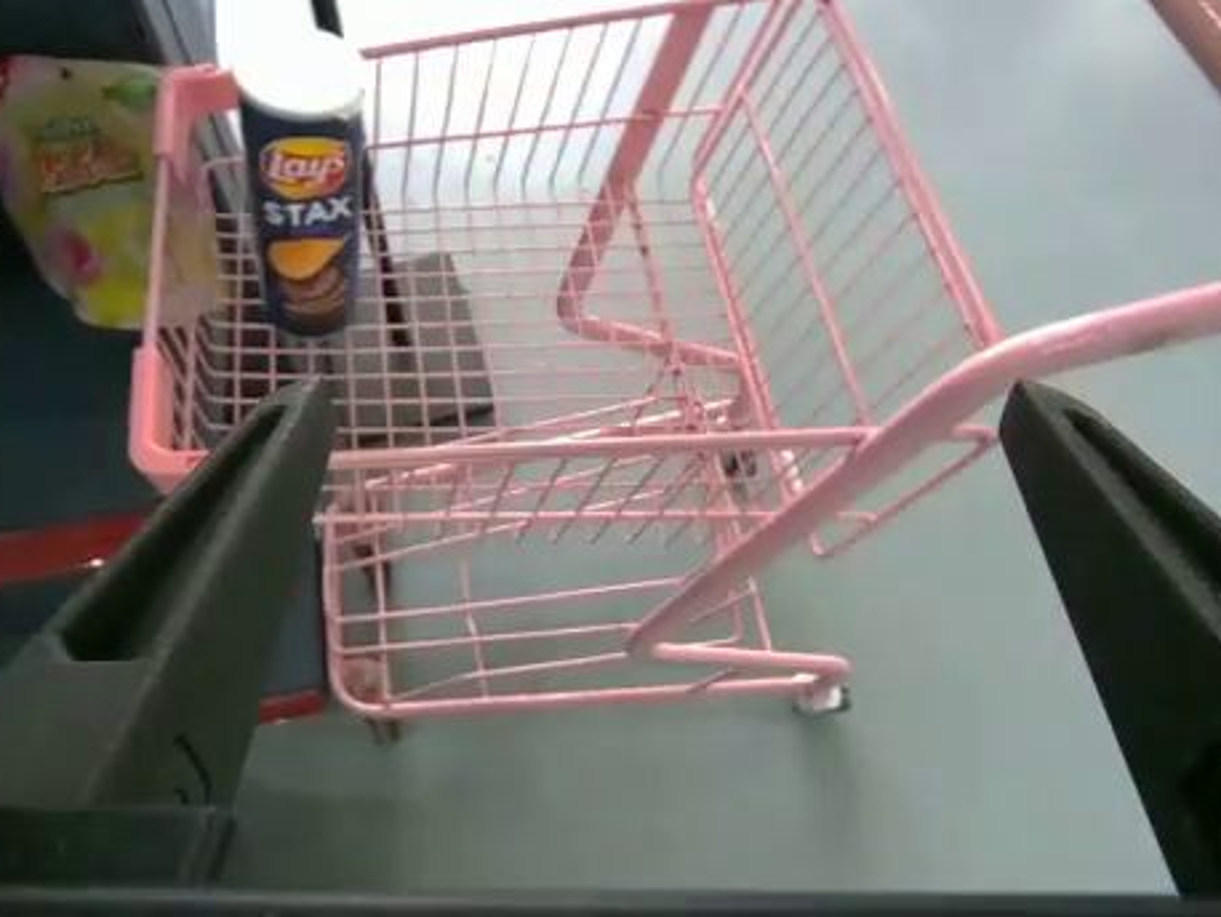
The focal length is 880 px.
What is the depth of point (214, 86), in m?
0.577
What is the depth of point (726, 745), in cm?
112.1
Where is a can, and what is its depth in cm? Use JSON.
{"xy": [299, 78], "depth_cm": 46.7}
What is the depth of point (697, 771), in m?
1.104
